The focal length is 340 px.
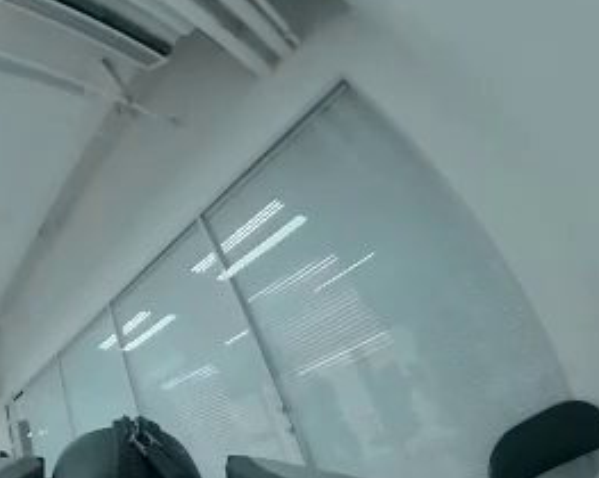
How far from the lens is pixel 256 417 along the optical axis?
1.68 m

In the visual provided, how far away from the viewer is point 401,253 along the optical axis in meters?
1.56

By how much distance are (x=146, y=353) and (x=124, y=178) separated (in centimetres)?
140.1

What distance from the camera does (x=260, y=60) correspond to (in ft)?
6.26

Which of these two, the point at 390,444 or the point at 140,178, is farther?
the point at 140,178

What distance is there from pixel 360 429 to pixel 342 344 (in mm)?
373

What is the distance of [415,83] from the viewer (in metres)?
1.62

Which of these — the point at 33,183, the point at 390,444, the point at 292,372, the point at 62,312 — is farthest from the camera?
the point at 62,312

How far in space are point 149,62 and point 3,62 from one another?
988mm

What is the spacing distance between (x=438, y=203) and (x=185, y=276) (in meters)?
1.41

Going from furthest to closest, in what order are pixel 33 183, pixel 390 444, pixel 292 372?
pixel 33 183, pixel 292 372, pixel 390 444

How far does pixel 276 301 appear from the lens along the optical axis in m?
1.77

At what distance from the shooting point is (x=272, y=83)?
1.99 m

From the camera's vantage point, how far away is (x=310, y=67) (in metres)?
1.89

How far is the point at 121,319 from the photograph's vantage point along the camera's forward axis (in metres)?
2.28

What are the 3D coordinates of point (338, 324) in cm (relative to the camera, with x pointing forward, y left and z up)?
(161.5, -18.4, -37.4)

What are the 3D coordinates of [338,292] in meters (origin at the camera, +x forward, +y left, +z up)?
(1.649, -0.179, -0.236)

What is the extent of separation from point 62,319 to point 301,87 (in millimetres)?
2782

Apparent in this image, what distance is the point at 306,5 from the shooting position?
1.95 meters

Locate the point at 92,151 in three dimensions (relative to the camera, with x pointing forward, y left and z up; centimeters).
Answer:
(257.3, 167.4, 82.0)

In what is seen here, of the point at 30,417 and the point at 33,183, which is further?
the point at 30,417

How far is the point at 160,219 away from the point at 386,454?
1.88 m

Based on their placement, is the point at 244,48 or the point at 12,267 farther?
the point at 12,267
